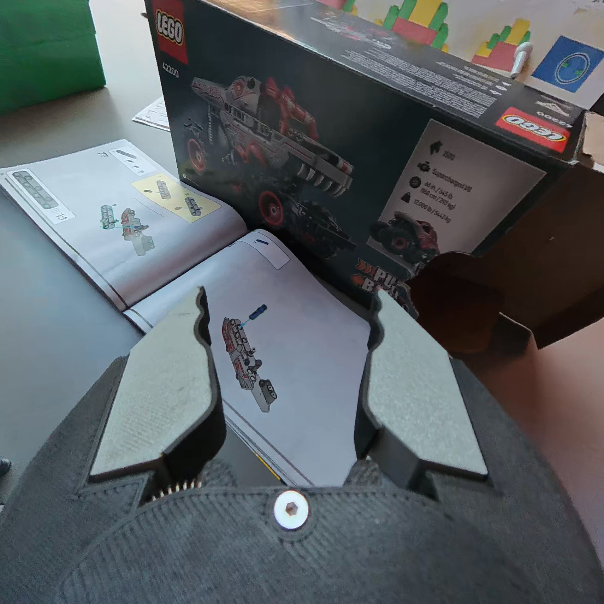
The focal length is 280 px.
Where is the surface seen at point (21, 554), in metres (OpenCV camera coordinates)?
(-0.047, 0.042, 0.043)

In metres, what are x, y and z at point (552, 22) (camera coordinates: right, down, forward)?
(0.168, -0.187, 0.209)

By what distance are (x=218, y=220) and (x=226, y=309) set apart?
0.294 feet

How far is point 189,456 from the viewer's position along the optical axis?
0.063 metres

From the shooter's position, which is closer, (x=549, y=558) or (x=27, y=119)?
(x=549, y=558)

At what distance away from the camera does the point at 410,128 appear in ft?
0.472

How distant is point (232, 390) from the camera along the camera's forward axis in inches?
7.11

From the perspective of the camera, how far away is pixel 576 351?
25.6 centimetres

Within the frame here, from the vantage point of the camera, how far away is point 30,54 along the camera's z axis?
295 millimetres

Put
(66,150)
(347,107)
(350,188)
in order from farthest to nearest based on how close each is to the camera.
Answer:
(66,150)
(350,188)
(347,107)

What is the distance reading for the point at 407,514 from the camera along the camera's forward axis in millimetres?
48

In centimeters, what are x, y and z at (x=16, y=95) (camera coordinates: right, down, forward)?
(-30.9, -22.2, 30.4)

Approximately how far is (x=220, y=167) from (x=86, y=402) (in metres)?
0.219

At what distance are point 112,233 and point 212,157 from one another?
10.1 cm

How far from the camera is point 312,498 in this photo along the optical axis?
1.96 inches

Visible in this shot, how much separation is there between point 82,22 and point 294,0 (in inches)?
11.07

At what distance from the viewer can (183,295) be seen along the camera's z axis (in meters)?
0.201

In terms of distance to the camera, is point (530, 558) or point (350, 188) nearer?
point (530, 558)

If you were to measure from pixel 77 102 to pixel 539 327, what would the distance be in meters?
0.547

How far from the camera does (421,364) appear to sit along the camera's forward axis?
88mm

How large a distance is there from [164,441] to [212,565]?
0.028m

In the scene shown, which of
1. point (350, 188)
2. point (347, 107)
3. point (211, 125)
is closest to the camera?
point (347, 107)

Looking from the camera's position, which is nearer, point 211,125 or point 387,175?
point 387,175
